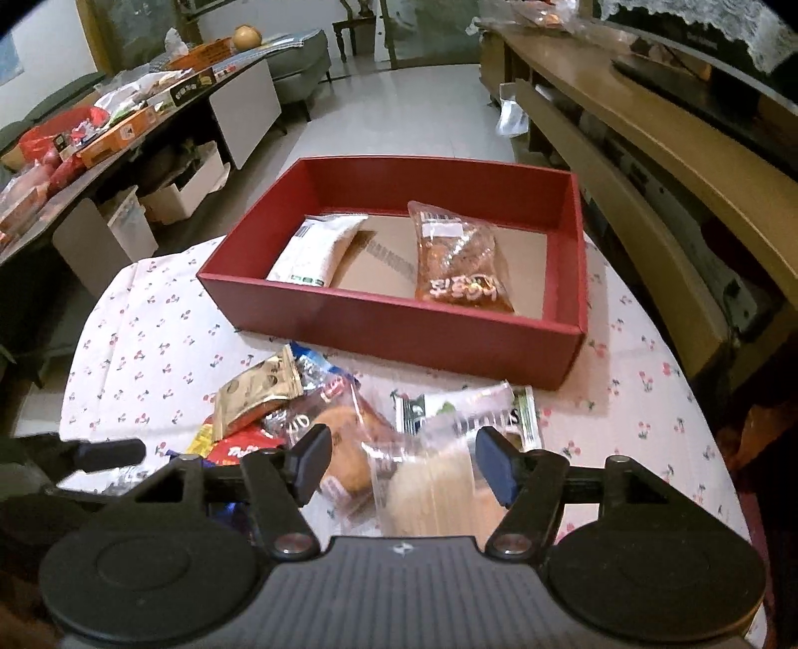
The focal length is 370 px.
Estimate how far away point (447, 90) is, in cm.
150.0
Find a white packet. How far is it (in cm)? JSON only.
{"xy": [318, 245], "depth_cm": 32.3}
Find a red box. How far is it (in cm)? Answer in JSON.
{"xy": [399, 323], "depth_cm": 23.1}
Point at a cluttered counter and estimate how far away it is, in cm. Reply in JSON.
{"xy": [123, 125], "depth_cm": 47.2}
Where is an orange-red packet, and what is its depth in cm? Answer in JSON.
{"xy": [460, 259], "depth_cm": 28.7}
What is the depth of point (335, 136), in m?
1.250
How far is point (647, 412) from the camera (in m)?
0.222
